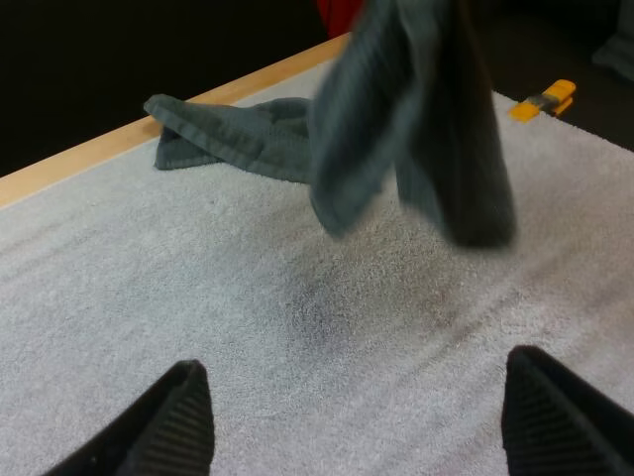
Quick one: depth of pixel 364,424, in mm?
448 millimeters
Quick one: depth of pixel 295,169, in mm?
662 millimeters
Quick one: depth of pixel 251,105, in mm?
771 millimeters
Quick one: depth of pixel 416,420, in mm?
450 millimeters
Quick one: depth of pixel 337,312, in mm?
526 millimeters
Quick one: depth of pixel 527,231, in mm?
594 millimeters
